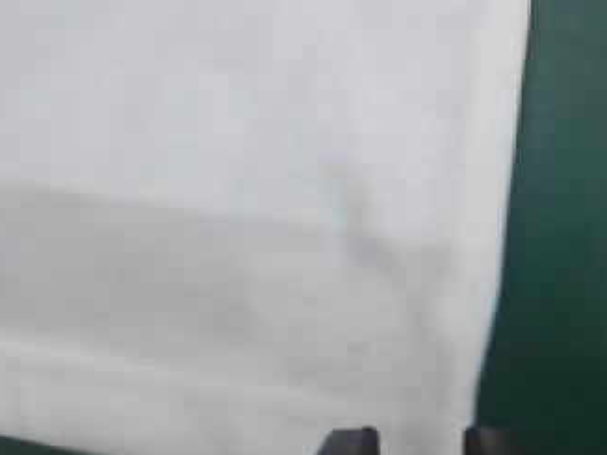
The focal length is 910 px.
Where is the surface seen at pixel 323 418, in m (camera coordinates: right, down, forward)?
(0.004, 0.039, 0.188)

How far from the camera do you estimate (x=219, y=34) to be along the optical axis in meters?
0.195

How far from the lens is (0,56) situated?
20.6cm

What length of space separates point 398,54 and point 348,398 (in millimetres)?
71

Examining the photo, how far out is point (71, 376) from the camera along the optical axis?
0.201 metres

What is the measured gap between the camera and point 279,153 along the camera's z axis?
19.2 cm

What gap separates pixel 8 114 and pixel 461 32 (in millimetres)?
98

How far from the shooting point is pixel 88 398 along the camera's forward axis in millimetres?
200

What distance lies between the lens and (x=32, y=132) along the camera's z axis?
205mm

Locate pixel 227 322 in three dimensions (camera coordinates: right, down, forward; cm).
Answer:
(-1.6, 2.0, 19.4)

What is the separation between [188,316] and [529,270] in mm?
72

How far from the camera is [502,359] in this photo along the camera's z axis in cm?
18.2

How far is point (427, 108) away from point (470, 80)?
0.010m

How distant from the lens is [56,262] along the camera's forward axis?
204mm

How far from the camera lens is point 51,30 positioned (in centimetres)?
20.4

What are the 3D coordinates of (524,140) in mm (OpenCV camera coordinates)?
(44, -18, 182)

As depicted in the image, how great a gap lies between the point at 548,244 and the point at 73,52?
0.353 ft

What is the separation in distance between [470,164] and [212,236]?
2.21 inches
